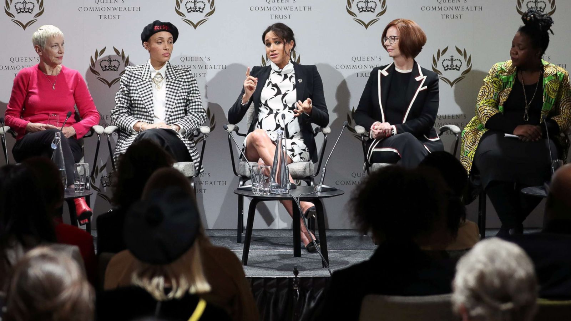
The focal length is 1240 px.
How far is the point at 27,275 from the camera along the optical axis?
200cm

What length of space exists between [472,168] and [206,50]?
8.09 ft

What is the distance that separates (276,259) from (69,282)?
5722 millimetres

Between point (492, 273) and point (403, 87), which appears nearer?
point (492, 273)

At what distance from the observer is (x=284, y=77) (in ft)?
29.8

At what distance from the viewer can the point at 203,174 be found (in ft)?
32.8

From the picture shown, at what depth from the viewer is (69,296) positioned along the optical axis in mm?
1995

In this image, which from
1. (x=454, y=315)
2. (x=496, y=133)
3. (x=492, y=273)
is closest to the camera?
(x=492, y=273)

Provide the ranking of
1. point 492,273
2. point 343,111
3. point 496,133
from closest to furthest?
point 492,273
point 496,133
point 343,111

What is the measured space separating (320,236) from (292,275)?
43cm

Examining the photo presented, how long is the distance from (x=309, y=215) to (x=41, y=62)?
2809 mm

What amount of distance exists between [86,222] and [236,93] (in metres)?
1.89

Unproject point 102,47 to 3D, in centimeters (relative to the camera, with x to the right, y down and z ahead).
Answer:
(-145, -90, 984)

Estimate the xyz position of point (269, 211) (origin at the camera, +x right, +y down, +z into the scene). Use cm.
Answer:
(-13, 41, 1003)

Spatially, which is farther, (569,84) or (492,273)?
(569,84)

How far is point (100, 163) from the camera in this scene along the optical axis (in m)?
10.0

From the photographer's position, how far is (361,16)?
9.83 m

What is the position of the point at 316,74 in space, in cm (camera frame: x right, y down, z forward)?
(23, -64, 916)

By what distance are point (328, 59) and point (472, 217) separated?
1.73 meters

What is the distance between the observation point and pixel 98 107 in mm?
9961

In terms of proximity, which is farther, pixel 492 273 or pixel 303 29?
pixel 303 29

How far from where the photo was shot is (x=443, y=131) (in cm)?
892

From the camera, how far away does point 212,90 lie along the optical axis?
995 cm
